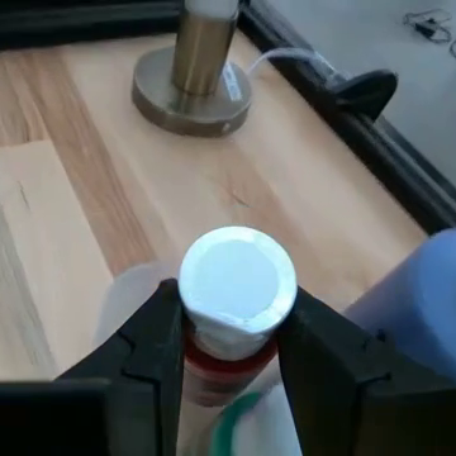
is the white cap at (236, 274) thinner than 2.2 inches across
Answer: yes
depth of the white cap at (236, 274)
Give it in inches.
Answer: 3.6 inches
